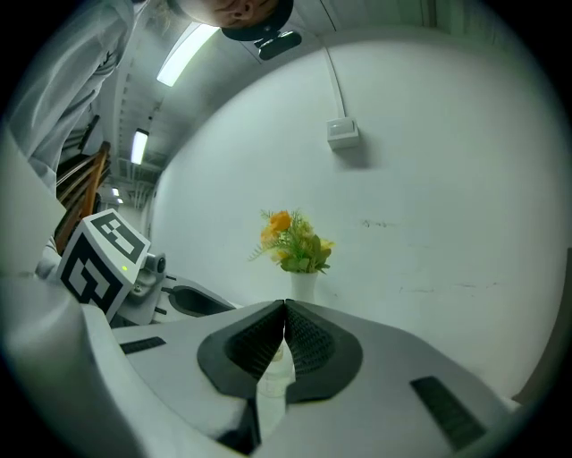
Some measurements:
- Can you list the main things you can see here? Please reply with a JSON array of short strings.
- ["flowers in a white vase", "gripper with black fingertips", "cube with black-and-white markers", "person", "wall-mounted white box", "ceiling lights"]
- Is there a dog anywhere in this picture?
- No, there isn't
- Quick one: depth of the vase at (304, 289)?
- 235 mm
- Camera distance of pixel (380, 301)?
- 253 mm
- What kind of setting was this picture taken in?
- Indoors, beside a plain white wall
